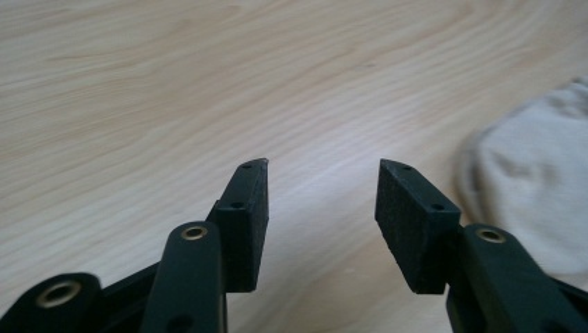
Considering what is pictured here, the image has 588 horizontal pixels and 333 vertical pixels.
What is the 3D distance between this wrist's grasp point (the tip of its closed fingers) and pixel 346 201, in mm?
46

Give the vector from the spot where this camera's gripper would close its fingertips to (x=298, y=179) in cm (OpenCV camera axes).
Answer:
(-0.7, 0.1, 4.7)

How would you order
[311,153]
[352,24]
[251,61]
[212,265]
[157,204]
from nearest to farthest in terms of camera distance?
1. [212,265]
2. [157,204]
3. [311,153]
4. [251,61]
5. [352,24]

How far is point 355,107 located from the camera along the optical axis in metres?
0.190

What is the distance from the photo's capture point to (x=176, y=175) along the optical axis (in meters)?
0.157

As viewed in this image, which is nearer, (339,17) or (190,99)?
(190,99)

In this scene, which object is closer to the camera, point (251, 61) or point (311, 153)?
point (311, 153)

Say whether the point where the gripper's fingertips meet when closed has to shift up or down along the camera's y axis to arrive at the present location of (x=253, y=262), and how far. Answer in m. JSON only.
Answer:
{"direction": "down", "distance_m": 0.018}

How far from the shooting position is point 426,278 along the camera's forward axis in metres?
0.076

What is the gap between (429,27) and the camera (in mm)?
244

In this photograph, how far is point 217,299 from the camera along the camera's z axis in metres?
0.050

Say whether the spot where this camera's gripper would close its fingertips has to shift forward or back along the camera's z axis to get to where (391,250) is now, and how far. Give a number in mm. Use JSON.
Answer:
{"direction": "back", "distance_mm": 19}

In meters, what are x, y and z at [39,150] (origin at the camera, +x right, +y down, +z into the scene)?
(-0.137, -0.008, 0.161)

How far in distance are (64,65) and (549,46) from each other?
358 millimetres

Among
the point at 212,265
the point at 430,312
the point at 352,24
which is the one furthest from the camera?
the point at 352,24

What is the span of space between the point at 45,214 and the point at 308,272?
128 millimetres

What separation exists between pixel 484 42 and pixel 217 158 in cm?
22.6

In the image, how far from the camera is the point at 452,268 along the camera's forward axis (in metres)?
0.072

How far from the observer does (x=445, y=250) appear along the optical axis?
0.073m

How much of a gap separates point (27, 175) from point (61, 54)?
0.098m

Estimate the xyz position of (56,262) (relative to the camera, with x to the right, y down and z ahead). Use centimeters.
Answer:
(-10.3, 4.2, 13.0)

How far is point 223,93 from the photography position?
0.629ft

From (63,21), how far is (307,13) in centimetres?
18.7

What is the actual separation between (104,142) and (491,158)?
220 mm

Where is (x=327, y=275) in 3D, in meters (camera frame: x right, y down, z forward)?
(0.016, 0.049, 0.133)

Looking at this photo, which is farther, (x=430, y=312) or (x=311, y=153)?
(x=311, y=153)

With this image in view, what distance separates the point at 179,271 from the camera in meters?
0.057
